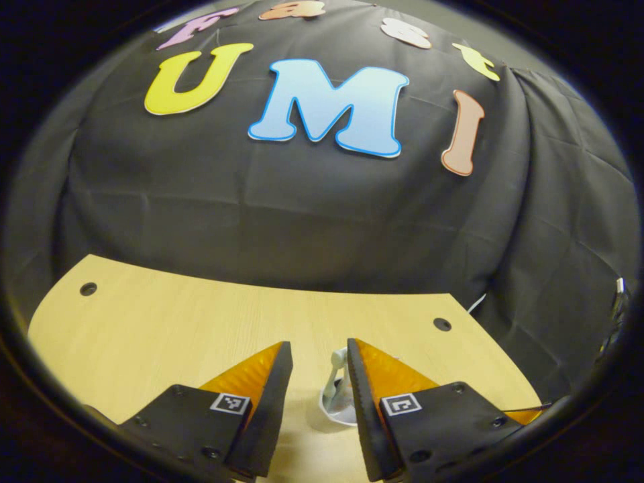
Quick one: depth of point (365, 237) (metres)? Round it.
0.61 metres

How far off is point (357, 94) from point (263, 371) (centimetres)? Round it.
68 centimetres

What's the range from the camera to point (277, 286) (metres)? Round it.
0.62 metres

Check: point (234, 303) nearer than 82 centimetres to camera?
Yes

